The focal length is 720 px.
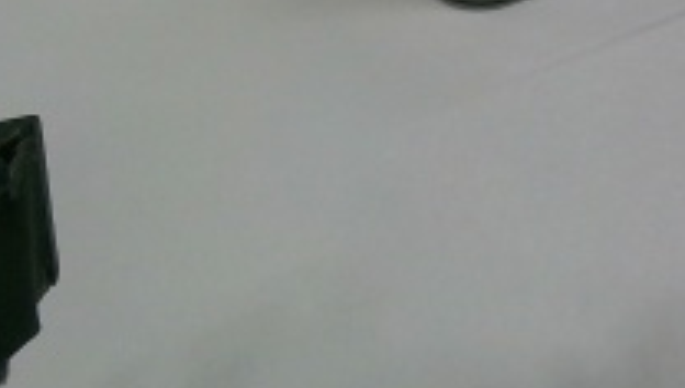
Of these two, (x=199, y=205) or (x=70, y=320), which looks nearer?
(x=70, y=320)

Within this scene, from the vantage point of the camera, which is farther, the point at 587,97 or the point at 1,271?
the point at 587,97

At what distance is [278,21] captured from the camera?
0.284m

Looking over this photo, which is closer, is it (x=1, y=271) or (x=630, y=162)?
(x=1, y=271)

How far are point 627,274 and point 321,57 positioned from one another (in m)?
0.133

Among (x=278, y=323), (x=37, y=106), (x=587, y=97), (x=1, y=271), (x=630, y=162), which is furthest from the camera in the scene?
(x=37, y=106)

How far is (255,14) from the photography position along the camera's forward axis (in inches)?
11.37

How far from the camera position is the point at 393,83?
0.248 m

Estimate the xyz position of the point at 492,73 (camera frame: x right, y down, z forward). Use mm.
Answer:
(52, -42, 247)

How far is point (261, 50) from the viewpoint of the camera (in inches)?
10.63

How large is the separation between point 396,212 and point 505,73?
0.074 metres

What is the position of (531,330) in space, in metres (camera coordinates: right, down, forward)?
(0.045, 0.032, 0.175)

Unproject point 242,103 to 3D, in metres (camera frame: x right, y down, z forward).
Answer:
(-0.035, -0.032, 0.248)

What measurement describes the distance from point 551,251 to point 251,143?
0.099 metres

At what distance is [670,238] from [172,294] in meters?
0.132

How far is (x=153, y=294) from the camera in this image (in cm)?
19.4

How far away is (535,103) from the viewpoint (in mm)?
233

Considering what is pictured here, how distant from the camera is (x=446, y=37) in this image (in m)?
0.264

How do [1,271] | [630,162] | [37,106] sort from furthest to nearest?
1. [37,106]
2. [630,162]
3. [1,271]

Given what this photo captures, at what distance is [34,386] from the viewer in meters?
0.177

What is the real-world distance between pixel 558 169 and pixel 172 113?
0.130m

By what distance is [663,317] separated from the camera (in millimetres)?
174

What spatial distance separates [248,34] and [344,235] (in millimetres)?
114
